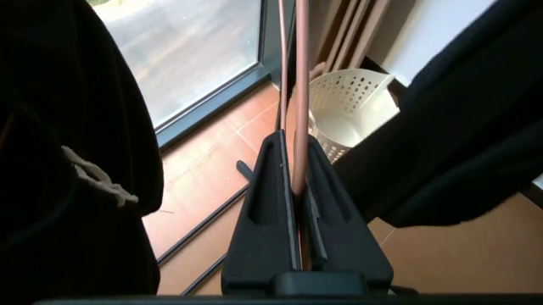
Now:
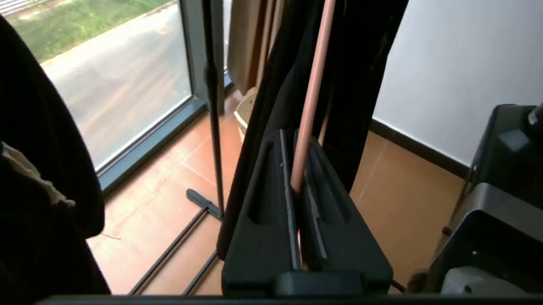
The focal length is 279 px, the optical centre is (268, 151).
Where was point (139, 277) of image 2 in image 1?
[183, 235]
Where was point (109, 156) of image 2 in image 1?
[172, 113]
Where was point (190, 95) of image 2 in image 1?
[256, 61]
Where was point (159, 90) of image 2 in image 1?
[227, 53]
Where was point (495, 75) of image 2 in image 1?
out of view
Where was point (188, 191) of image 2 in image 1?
[239, 162]
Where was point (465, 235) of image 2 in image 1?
out of view
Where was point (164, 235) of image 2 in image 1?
[210, 200]
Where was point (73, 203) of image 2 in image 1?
[136, 200]
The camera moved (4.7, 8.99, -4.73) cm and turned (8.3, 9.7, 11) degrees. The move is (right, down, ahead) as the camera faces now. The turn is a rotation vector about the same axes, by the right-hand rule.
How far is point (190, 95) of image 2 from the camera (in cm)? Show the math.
Same point in image 1: (256, 61)
Lens distortion: small
With the camera's turn undone = (256, 61) rotated by (-8.3, -9.7, -11) degrees = (196, 110)
Parallax in y = 110 - 95 = 15 px
Pixels from centre = 110 - 151 = -41 px
Depth = (focal length · move down - pixels from centre · move ahead) / parallax = (279 · 8.99 - (-41) · (-4.73)) / 15 = (2508.21 - 193.93) / 15 = 2314.28 / 15 = 154.3 cm
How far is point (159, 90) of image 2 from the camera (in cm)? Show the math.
Same point in image 1: (227, 53)
Lens distortion: small
With the camera's turn undone = (227, 53) rotated by (-8.3, -9.7, -11) degrees = (165, 107)
Parallax in y = 107 - 90 = 17 px
Pixels from centre = 107 - 151 = -44 px
Depth = (focal length · move down - pixels from centre · move ahead) / parallax = (279 · 8.99 - (-44) · (-4.73)) / 17 = (2508.21 - 208.12) / 17 = 2300.09 / 17 = 135.3 cm
